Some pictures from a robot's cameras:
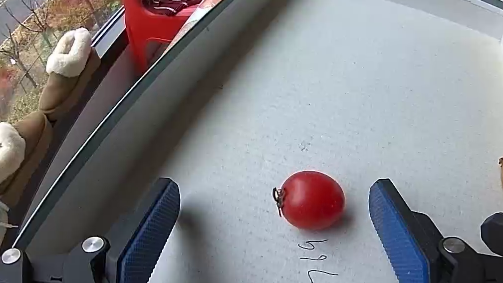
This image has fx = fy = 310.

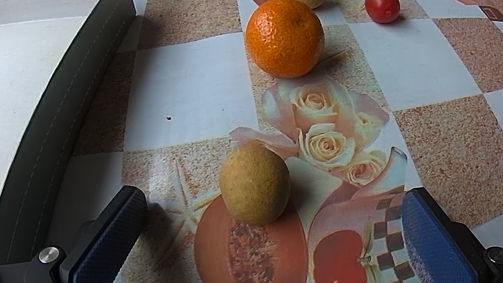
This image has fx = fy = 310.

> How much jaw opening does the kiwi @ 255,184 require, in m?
0.027m
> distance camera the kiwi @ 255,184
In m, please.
0.096m
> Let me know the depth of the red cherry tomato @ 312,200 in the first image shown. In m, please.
0.105m
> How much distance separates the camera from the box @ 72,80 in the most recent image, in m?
0.119m
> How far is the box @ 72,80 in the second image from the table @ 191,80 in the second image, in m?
0.061m
